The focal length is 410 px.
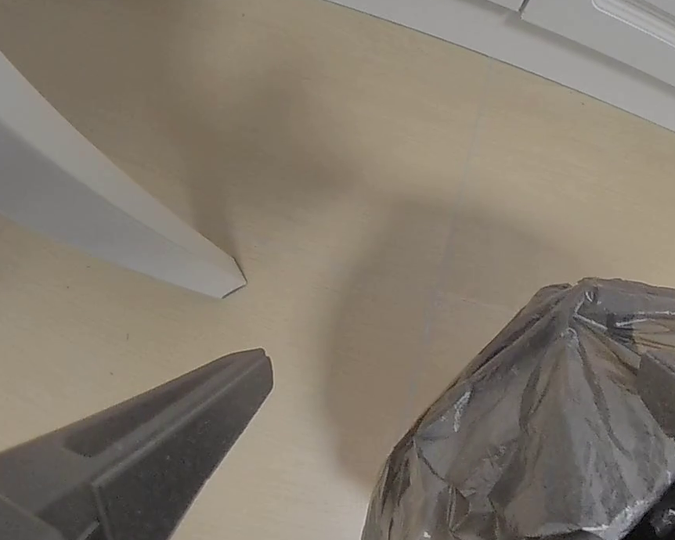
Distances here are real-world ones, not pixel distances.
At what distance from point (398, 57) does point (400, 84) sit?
0.111 feet

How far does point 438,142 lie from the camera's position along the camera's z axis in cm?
36.3

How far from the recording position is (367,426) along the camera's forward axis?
331mm

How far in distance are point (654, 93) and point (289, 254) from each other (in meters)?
0.408

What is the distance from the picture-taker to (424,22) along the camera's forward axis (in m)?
0.359

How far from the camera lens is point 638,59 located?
0.273 metres

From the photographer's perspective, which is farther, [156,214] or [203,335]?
[203,335]

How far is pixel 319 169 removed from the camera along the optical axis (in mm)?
360

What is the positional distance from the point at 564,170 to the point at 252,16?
37.0 cm

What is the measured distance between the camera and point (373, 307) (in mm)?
343

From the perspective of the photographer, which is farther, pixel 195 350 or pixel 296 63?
pixel 296 63

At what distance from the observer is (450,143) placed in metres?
0.363

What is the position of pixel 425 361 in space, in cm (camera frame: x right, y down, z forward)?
(6.9, 7.7, 33.7)

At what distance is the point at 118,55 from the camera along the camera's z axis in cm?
37.9

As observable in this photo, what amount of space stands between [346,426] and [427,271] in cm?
14.3

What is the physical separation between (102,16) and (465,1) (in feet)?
1.311

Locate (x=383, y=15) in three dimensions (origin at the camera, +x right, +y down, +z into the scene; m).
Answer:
(0.037, -0.264, 0.372)

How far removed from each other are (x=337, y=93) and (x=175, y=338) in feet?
0.852

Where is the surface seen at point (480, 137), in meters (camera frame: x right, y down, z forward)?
(0.137, -0.127, 0.363)

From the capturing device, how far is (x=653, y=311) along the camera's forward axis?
0.110 metres

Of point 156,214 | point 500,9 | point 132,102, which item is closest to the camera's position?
point 156,214

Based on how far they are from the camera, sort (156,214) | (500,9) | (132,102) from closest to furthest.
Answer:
(156,214) → (500,9) → (132,102)
